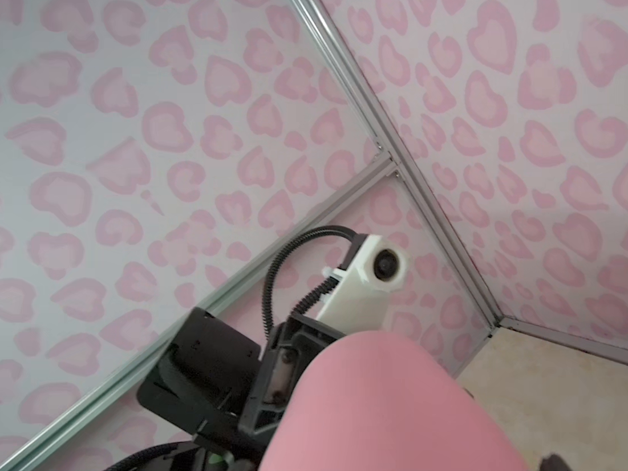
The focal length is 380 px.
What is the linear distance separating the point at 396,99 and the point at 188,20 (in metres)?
0.34

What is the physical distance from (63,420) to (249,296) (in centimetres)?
29.2

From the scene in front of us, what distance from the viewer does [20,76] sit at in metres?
0.63

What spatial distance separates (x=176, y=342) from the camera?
28.0cm

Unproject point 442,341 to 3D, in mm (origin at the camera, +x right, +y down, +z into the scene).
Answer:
(276, 213, 769)

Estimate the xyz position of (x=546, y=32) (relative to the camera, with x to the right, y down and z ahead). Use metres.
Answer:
(0.240, -0.196, 0.368)

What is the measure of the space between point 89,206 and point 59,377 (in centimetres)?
23.6

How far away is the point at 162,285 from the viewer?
660 millimetres

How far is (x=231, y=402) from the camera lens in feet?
0.93

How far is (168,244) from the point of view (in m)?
0.66

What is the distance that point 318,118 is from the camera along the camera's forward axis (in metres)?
0.71

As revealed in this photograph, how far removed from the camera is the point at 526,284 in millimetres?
626

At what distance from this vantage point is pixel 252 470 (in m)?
0.09

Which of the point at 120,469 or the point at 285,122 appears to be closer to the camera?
the point at 120,469

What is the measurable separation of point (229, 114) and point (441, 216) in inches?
16.26

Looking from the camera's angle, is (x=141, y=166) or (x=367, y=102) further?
(x=367, y=102)

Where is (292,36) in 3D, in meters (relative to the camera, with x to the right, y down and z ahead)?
(-0.027, -0.313, 0.696)

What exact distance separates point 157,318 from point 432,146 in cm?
51.7

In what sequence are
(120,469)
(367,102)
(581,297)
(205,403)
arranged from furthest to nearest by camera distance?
(367,102) > (581,297) > (120,469) > (205,403)

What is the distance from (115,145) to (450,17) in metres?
0.50

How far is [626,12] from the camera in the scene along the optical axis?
0.971 feet

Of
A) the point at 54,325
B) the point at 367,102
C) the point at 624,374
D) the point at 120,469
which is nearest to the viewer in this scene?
the point at 120,469

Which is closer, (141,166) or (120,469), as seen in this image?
(120,469)
